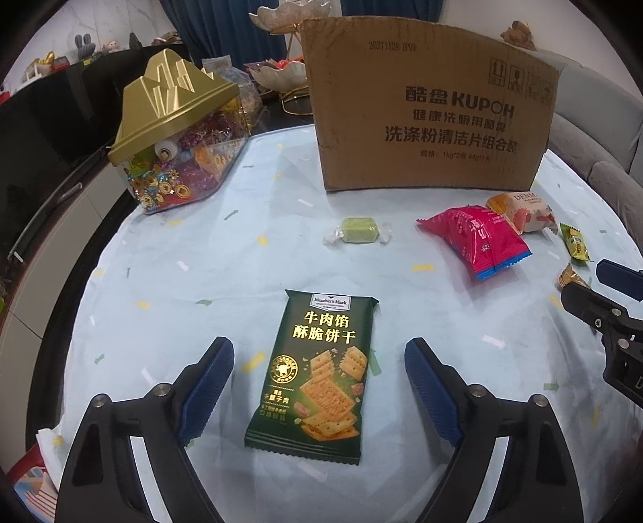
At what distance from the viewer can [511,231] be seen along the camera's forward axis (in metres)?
0.122

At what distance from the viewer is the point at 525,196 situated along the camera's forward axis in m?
0.146

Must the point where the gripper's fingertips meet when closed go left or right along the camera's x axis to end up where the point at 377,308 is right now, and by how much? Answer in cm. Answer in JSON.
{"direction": "right", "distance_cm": 3.3}

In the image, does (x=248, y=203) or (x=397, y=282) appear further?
(x=248, y=203)

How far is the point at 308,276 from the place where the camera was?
156 millimetres

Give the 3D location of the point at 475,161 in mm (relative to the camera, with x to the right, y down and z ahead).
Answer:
(141, -100, 173)

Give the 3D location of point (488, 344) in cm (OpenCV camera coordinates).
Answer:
(9.4, 4.0, 11.0)

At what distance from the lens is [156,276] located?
0.175 metres

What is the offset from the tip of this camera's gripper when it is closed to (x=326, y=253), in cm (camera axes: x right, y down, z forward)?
(0.6, -4.8, 3.6)

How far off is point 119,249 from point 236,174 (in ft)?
0.540

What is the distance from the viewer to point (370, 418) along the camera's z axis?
0.099 meters

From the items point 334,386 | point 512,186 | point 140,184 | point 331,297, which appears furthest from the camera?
point 140,184

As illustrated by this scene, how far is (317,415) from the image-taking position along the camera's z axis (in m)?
0.095

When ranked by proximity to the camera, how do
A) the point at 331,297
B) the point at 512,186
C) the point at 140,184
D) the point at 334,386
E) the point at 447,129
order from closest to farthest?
the point at 334,386
the point at 331,297
the point at 447,129
the point at 512,186
the point at 140,184

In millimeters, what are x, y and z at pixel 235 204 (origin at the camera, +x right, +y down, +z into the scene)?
(-81, -67, 223)

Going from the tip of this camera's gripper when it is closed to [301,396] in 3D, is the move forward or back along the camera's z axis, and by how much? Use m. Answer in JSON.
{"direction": "back", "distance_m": 0.029}

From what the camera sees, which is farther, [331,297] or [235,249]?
[235,249]

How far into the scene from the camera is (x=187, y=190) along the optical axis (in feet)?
0.756

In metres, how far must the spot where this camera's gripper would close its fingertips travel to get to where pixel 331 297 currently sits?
0.023

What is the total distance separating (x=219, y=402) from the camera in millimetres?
110

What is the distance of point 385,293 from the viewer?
0.461 ft

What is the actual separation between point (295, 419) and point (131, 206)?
152.0cm

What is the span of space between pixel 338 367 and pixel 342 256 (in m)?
0.078

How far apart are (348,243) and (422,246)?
0.052m

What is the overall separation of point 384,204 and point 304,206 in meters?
0.067

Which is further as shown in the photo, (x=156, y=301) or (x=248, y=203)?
(x=248, y=203)

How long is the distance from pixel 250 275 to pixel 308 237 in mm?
50
